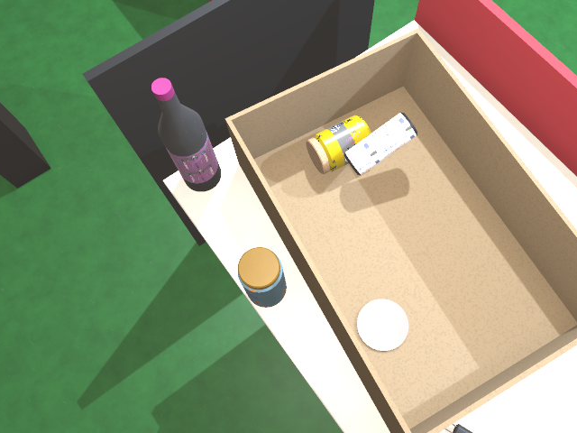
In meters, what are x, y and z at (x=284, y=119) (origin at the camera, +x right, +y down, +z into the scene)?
(-0.007, -0.184, 1.000)

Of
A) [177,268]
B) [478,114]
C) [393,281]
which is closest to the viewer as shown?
[478,114]

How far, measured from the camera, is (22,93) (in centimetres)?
209.4

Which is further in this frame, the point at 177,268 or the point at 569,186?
the point at 177,268

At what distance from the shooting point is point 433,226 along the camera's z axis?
3.287 ft

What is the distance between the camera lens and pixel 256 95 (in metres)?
1.31

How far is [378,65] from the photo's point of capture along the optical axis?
3.271 feet

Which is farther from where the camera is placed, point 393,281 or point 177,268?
point 177,268

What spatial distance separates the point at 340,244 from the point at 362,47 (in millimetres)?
695

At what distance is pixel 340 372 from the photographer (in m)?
0.92

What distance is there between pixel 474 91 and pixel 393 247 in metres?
0.40

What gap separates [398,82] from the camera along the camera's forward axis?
3.598 feet

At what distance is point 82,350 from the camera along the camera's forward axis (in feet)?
5.64

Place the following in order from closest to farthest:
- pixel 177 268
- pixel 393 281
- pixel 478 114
pixel 478 114, pixel 393 281, pixel 177 268

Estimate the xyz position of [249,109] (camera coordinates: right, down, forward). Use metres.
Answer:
(-0.068, -0.187, 0.922)

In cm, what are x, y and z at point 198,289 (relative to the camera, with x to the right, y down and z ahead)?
(-29.9, 24.3, 177.3)

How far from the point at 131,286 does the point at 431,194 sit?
3.760 feet

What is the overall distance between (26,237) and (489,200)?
1565 millimetres

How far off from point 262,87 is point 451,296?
685 mm

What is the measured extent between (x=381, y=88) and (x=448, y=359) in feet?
1.81

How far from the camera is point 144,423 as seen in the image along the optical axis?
162.9 cm

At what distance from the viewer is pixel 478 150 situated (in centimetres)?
95.9
